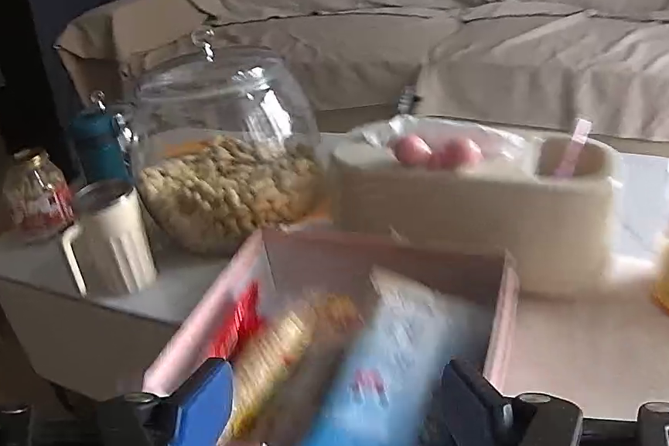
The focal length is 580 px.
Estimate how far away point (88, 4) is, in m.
1.96
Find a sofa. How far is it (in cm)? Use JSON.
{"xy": [482, 36], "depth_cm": 158.2}
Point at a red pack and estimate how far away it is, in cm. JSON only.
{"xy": [238, 322], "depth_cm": 39.5}
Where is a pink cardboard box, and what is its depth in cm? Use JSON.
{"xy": [505, 322], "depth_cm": 34.4}
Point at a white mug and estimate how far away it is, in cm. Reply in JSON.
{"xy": [110, 245], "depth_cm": 70.8}
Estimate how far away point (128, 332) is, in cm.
74.5
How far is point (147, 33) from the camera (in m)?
1.94
